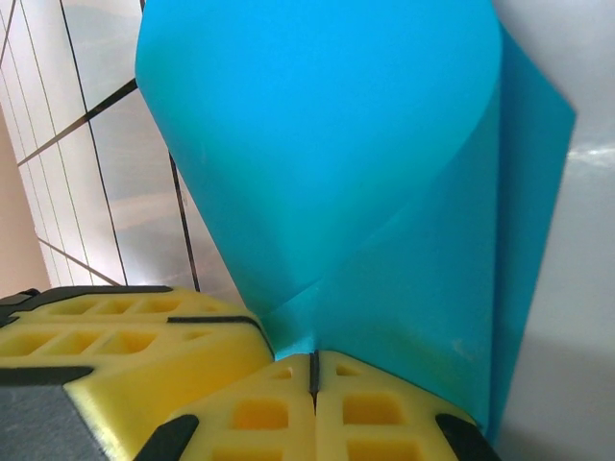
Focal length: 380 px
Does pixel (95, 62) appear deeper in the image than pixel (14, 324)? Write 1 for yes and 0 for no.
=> 1
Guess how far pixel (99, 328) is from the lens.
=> 3.5 inches.
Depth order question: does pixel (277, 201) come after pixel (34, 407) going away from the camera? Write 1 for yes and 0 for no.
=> 1
